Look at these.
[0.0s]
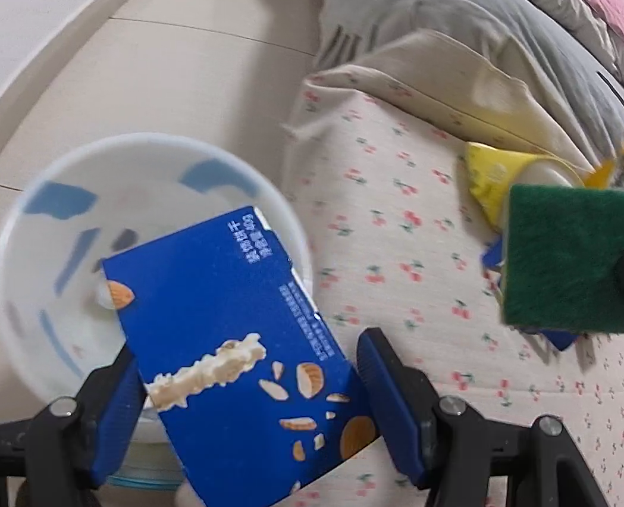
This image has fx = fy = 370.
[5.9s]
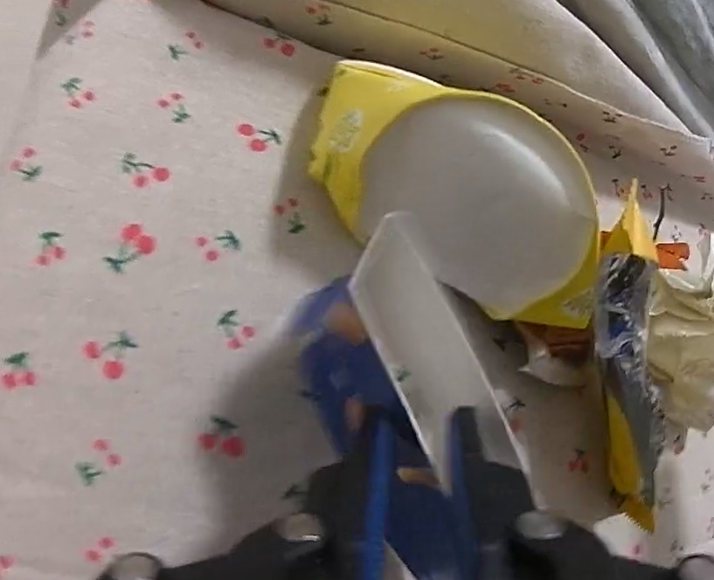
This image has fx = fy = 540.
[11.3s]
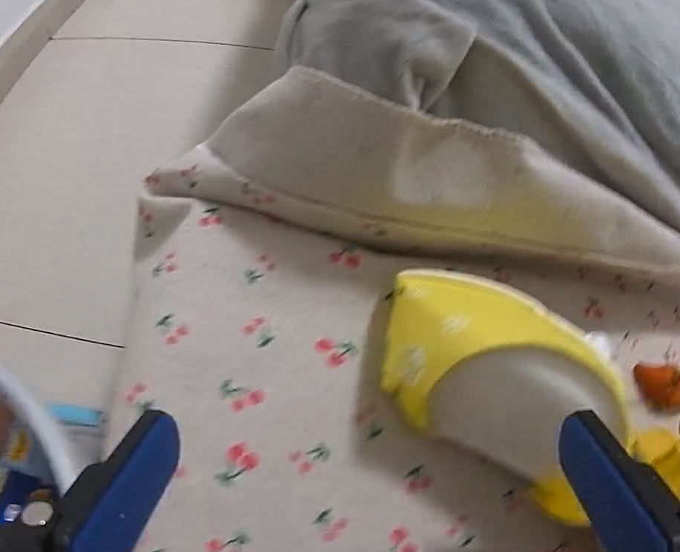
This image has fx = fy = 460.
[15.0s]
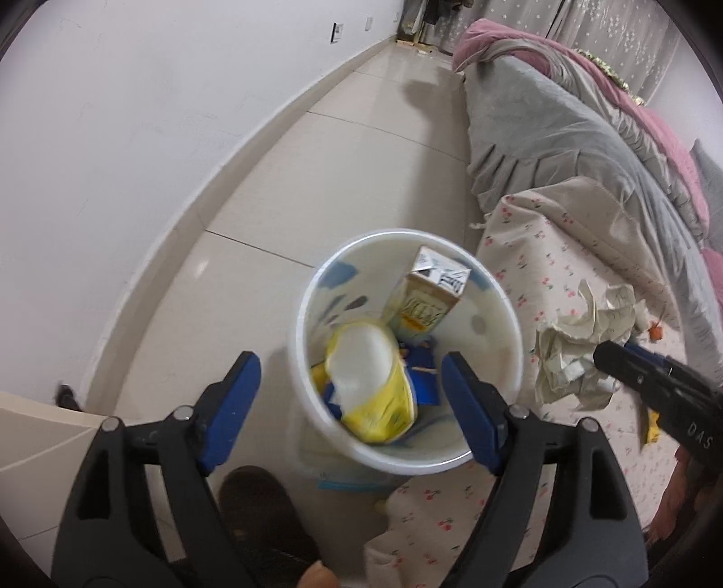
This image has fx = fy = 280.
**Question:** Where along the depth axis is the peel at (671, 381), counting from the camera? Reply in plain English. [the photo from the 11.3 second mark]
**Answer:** About 21.2 centimeters from the camera.

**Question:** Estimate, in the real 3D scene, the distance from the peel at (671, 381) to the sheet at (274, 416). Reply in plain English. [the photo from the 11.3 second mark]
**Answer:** I get 22.3 centimeters.

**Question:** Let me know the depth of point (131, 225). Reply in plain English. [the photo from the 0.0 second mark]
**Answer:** Its depth is about 27.9 centimeters.

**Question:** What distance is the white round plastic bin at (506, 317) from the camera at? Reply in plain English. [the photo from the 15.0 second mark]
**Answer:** Close to 20.7 centimeters.

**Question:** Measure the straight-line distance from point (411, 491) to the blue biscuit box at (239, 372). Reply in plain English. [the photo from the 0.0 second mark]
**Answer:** Just about 13.4 centimeters.

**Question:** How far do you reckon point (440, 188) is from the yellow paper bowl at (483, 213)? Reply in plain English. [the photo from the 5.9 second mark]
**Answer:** Best guess: 1.6 centimeters.

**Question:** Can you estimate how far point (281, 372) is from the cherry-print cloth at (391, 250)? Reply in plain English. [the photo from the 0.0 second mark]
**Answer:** I get 13.9 centimeters.

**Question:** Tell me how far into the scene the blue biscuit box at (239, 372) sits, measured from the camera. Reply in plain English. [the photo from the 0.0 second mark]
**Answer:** 9.6 centimeters, roughly.

